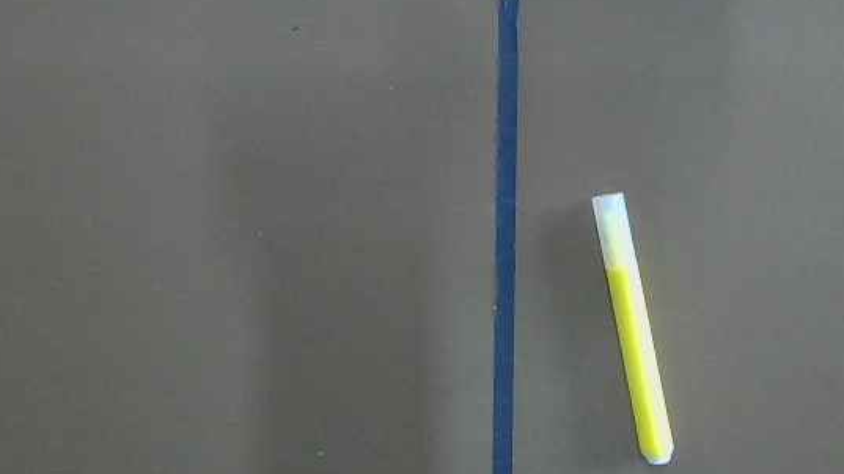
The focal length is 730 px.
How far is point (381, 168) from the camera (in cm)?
36.8
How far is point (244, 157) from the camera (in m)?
0.37
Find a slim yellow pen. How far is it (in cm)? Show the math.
Position in the image: (609, 207)
Edge pixels: (608, 195), (659, 463)
Apparent size = sqrt((659 - 608)^2 + (463 - 195)^2) = 273 px
Real size: about 13.0 cm
Depth = focal length * real size / apparent size = 730 * 13.0 / 273 = 34.8 cm
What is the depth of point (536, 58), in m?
0.36
